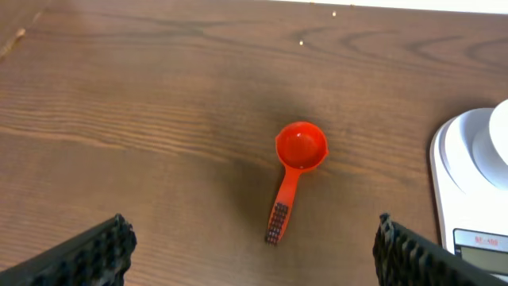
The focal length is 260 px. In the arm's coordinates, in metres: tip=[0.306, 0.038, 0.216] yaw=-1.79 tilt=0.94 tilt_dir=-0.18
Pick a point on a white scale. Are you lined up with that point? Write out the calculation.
White scale: at (470, 142)
Spot straight below the gripper: (262, 264)
Error right in the image ~ 0.254 m
Error up in the image ~ 0.133 m
Image right, in the arm's axes = (cos(yaw), sin(yaw)) = (cos(-1.79), sin(-1.79)) = (-0.217, -0.976)
Image up, in the arm's axes = (-sin(yaw), cos(yaw)) = (0.976, -0.217)
Move = error right * image right + error up * image up = 0.254 * (-0.217, -0.976) + 0.133 * (0.976, -0.217) = (0.075, -0.277) m
Target = tip + move = (0.306, 0.038) + (0.075, -0.277) = (0.381, -0.239) m
Distance to move = sqrt(0.075**2 + (-0.277)**2) = 0.287 m
Lined up (within 0.02 m)? 0.287 >= 0.02, so no
